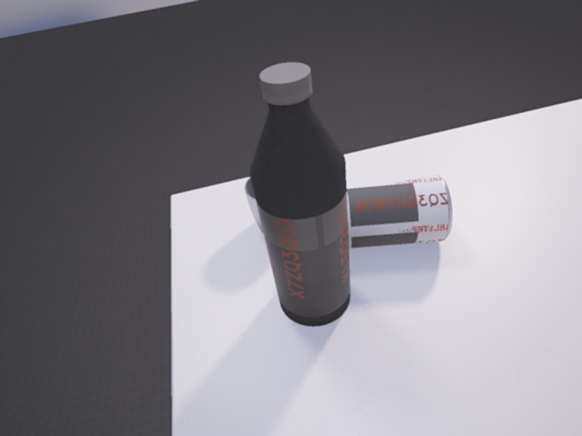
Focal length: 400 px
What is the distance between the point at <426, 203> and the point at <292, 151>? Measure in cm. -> 17.4 cm
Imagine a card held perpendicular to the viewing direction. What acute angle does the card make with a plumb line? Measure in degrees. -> 41 deg
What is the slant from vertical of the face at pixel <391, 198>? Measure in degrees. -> 65 deg
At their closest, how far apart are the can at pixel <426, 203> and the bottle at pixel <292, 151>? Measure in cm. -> 0.8 cm
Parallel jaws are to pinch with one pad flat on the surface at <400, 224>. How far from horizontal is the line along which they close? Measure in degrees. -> 21 deg
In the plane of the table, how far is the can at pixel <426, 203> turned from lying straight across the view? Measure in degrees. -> 0 deg
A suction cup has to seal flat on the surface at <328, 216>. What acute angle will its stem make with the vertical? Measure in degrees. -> 90 deg
